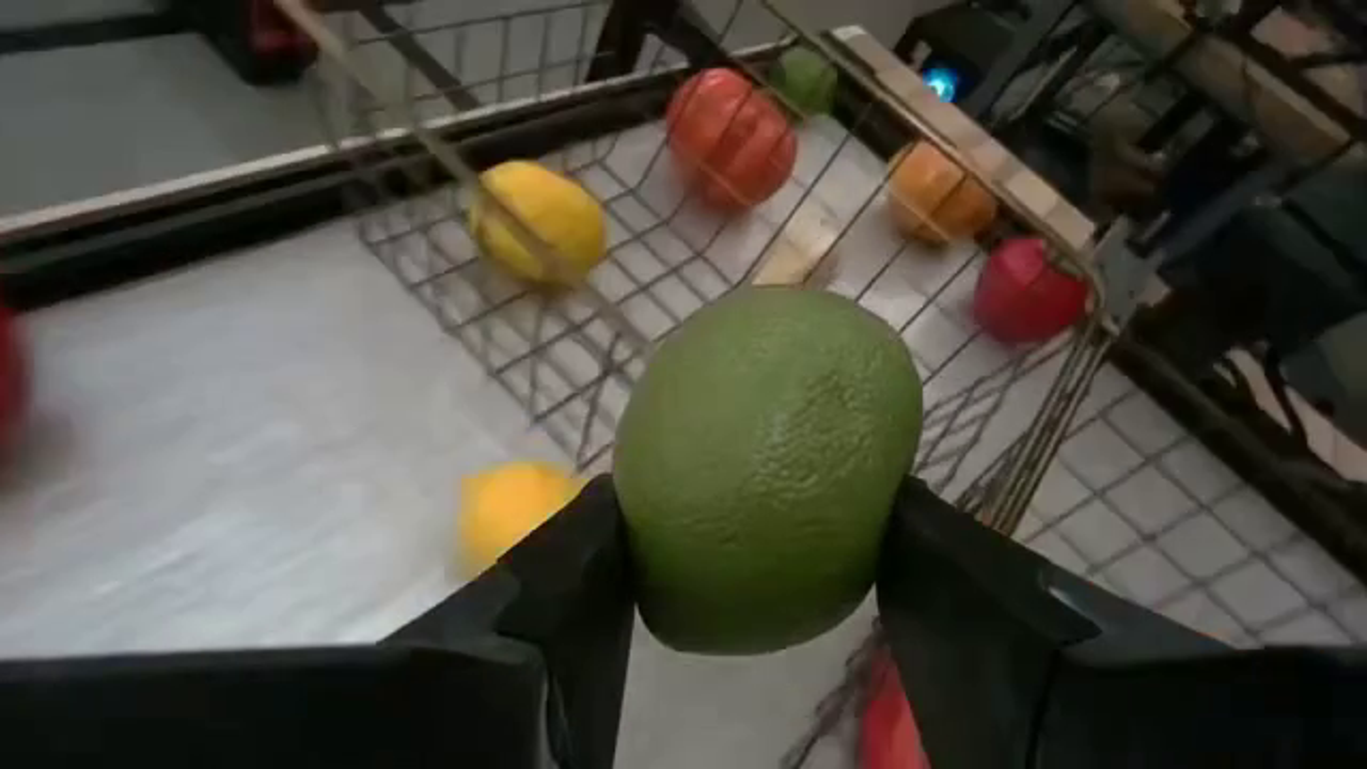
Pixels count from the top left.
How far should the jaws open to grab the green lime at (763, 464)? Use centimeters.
3.8 cm
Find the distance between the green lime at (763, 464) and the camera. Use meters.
0.084 m
